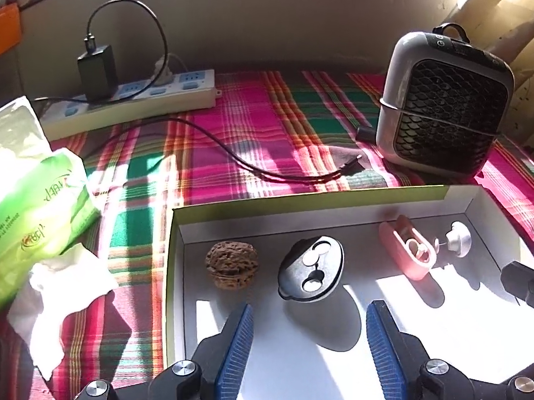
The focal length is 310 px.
> Hey, can you tell me if the walnut is narrower than 1 centimetre?
No.
> If the shallow white tray near (482, 201) were picked up and set down at the walnut, which way would it have moved across the image: left or right?
left
> With respect to the picture, does the walnut head down or up to reach the shallow white tray near (482, 201)?
up
